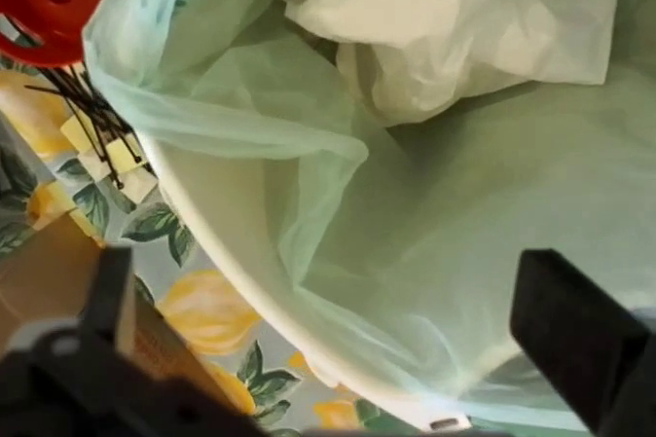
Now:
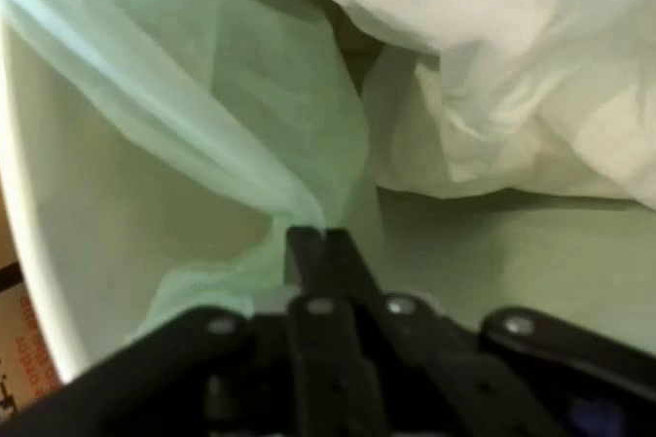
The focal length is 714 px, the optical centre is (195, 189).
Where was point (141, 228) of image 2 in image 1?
[271, 221]
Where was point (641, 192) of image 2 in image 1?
[541, 76]
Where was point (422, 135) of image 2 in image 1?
[395, 87]
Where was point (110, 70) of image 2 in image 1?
[230, 140]
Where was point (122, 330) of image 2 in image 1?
[291, 282]
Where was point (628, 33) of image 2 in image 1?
out of view
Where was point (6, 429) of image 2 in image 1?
on the gripper
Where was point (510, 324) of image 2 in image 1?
on the gripper
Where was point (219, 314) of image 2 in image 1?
on the gripper
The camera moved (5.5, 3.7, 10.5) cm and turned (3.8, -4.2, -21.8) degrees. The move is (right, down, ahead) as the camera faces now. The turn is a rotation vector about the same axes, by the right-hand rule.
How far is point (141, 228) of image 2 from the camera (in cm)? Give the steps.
Match in image 1: (271, 221)
Lens distortion: small
Corrected for the turn = (271, 221) rotated by (-3.8, 4.2, 21.8) degrees = (297, 304)
Shift in x = 297 - 141 = 156 px
Pixels from centre = 297 - 195 = 102 px
Depth = (focal length * move right - pixels from centre * move ahead) / shift = (714 * 5.5 - 102 * 10.5) / 156 = (3927 - 1071) / 156 = 2856 / 156 = 18.3 cm
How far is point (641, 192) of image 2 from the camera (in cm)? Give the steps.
Match in image 1: (541, 76)
Lens distortion: small
Corrected for the turn = (541, 76) rotated by (-3.8, 4.2, 21.8) degrees = (615, 271)
Shift in y = 271 - 192 = 79 px
Pixels from centre = 271 - 189 = 82 px
Depth = (focal length * move down - pixels from centre * move ahead) / shift = (714 * 3.7 - 82 * 10.5) / 79 = (2641.8 - 861) / 79 = 1780.8 / 79 = 22.5 cm
